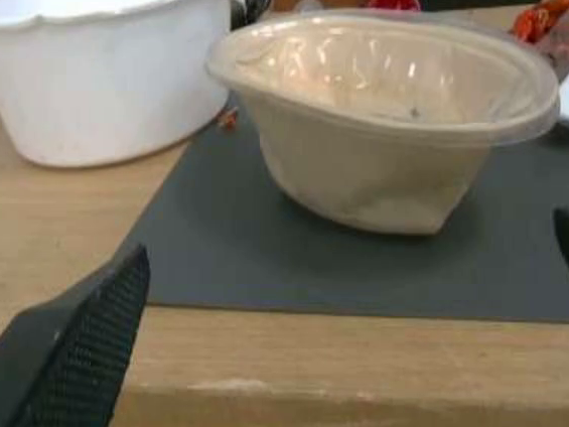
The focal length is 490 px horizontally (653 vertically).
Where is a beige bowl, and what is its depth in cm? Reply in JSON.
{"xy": [400, 143], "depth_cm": 22.4}
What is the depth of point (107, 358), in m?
0.10
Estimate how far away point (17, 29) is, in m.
0.32
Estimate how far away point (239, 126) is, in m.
0.41
